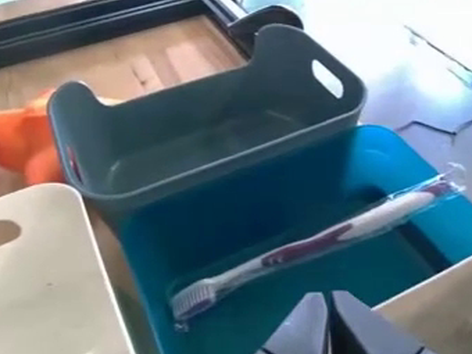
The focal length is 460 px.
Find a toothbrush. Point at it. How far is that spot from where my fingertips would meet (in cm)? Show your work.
Where the fingertips would meet: pixel (335, 308), depth ~ 10.9 cm
Toothbrush: pixel (200, 295), depth ~ 28.1 cm
Ahead = object depth - fingertip depth = 28.1 - 10.9 = 17.2 cm
Right of the fingertips ~ -6.7 cm
Down from the fingertips ~ 2.1 cm
Distance = sqrt(ahead**2 + right**2 + down**2) = sqrt(17.2**2 + (-6.7)**2 + 2.1**2) = 18.6 cm
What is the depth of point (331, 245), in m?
0.27
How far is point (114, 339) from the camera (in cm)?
27.8
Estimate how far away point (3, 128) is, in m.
0.36
